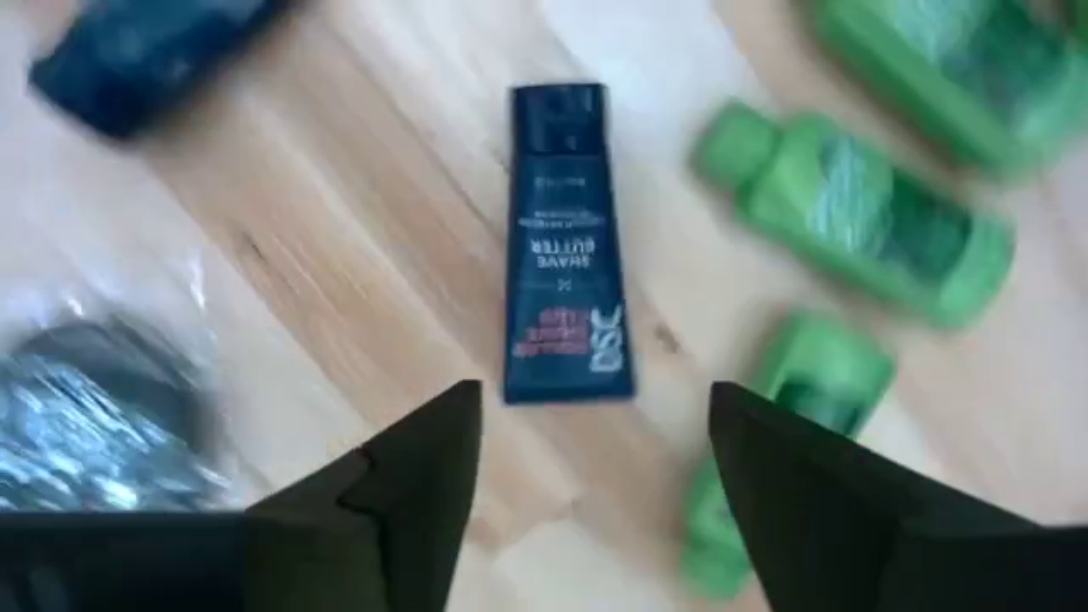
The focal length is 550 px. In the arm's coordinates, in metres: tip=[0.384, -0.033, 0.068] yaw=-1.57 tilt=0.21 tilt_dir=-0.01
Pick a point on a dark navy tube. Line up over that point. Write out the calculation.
Dark navy tube: at (570, 247)
Where the gripper would land: (580, 339)
Offset right in the image ≈ -0.003 m
Offset up in the image ≈ 0.028 m
Image right, in the arm's axes = (cos(yaw), sin(yaw)) = (cos(-1.57), sin(-1.57)) = (0.001, -1.000)
Image up, in the arm's axes = (-sin(yaw), cos(yaw)) = (1.000, 0.001)
Move = offset right × image right + offset up × image up = -0.003 × (0.001, -1.000) + 0.028 × (1.000, 0.001) = (0.028, 0.003) m
Target = tip + move = (0.384, -0.033) + (0.028, 0.003) = (0.412, -0.030) m
Distance to move = √(0.028² + 0.003²) = 0.028 m
Already lined up (within 0.02 m)? 0.028 ≥ 0.02, so no
